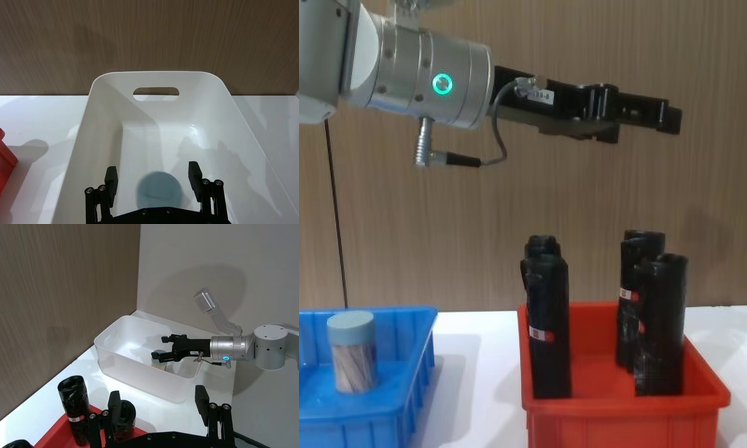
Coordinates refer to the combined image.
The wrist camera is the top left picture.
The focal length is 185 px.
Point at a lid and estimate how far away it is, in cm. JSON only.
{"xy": [158, 191], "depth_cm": 27.7}
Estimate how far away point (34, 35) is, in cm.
33.8
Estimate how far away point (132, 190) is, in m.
0.28
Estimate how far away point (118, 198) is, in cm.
27.0
